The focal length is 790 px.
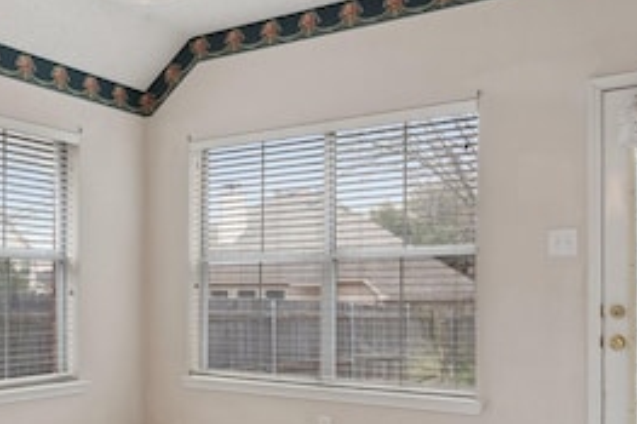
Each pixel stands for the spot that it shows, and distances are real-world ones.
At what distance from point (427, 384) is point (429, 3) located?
2.05m

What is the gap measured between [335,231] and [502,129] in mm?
1095

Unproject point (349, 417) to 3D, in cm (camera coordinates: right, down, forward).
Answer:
(17, 119, 448)

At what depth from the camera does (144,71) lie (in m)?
5.19

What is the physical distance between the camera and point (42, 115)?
4579 mm

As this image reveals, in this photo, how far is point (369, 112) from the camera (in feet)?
15.1

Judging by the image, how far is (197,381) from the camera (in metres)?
4.97

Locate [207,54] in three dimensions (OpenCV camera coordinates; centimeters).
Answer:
(-74, -101, 519)

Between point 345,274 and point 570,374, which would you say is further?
point 345,274

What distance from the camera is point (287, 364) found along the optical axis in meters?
4.82

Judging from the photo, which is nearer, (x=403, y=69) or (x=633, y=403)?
(x=633, y=403)

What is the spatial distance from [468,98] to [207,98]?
1714 millimetres

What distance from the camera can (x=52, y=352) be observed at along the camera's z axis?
4615mm

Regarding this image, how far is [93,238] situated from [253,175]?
1.09m

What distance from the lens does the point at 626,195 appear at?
3.95 m

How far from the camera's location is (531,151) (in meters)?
4.18

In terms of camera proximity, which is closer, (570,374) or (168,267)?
(570,374)

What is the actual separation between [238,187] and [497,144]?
1.65m

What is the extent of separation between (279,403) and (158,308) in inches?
43.4

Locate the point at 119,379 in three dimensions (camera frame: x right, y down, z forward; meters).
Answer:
(-1.31, 1.10, 4.99)

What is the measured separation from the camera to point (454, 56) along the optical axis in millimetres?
4407
